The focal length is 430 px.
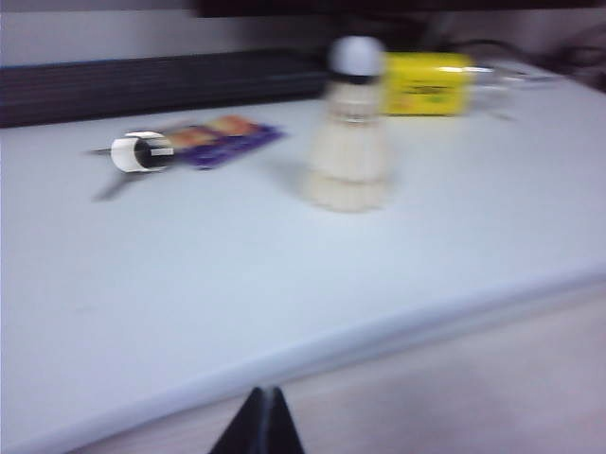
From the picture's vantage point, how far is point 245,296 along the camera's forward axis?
0.237m

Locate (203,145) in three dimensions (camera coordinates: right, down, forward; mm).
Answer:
(-92, -71, 368)

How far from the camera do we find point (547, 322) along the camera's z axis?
0.308 metres

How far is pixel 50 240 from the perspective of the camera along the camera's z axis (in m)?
0.268

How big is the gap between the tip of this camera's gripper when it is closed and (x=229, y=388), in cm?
11.5

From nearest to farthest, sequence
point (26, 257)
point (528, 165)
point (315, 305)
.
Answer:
1. point (315, 305)
2. point (26, 257)
3. point (528, 165)

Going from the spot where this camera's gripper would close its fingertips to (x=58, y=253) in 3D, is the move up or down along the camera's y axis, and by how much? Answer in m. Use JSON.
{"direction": "up", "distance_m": 0.022}

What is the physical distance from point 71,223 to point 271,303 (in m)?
0.150

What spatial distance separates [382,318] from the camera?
22.9cm

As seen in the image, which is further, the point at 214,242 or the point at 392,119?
the point at 392,119

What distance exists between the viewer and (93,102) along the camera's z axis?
40.1cm

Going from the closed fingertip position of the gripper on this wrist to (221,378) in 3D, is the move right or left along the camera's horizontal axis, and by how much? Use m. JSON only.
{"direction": "left", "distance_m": 0.032}

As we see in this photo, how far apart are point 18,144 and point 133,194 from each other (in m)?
0.137

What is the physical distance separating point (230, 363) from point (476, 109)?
1.347 ft

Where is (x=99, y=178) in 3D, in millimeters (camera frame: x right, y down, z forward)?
(-161, -38, 329)

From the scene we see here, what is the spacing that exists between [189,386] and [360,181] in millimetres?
171

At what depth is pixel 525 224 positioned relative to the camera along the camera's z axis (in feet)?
1.000

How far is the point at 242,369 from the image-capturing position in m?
0.202

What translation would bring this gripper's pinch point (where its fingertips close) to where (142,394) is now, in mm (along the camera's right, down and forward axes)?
(-64, 35, 93)

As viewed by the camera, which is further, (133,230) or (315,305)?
(133,230)

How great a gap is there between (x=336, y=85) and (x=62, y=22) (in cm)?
38.0

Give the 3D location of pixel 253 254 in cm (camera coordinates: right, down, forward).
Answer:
(-3.6, 1.7, 26.6)

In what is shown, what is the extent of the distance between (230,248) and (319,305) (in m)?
0.072

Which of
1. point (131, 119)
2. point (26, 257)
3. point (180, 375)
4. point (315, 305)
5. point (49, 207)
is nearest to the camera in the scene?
point (180, 375)

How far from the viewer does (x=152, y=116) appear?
425mm

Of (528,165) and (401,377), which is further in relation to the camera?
(528,165)

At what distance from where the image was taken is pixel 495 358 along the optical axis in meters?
0.280
